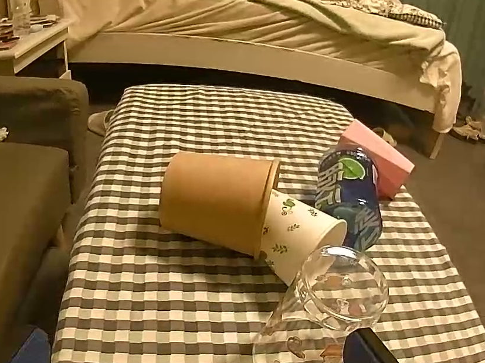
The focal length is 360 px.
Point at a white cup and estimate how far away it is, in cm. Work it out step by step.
Location: (295, 229)
Opposite edges: (279, 277), (311, 207)
Span in pixels = sqrt((311 - 279)^2 + (277 - 207)^2) = 77 px
True span: about 6.1 cm
Distance = focal length * true span / span in pixels = 360 * 6.1 / 77 = 28.5 cm
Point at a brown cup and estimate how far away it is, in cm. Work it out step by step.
Location: (213, 198)
Opposite edges: (162, 183), (265, 208)
Span in pixels = sqrt((265 - 162)^2 + (208 - 183)^2) = 106 px
True span: about 8.6 cm
Distance = focal length * true span / span in pixels = 360 * 8.6 / 106 = 29.2 cm
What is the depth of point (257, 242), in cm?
27.8
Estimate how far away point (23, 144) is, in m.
0.80
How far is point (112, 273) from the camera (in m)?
0.30
